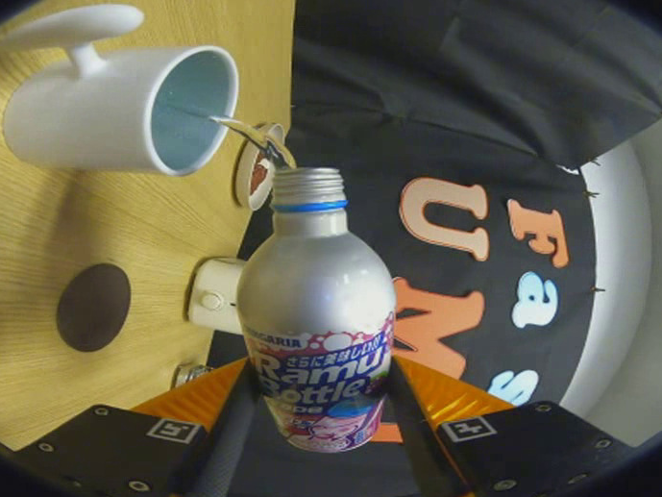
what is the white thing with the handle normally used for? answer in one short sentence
it's normally used for drinking things like coffee or tea.
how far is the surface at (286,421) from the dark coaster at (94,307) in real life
Estimated: 204 millimeters.
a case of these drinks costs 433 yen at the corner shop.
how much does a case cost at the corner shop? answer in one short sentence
a case costs 433 yen.
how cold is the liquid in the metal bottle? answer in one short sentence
i can't tell its temperature from a photo.
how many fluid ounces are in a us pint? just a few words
16 fluid ounces
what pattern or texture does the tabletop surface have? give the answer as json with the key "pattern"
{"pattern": "wood grain"}
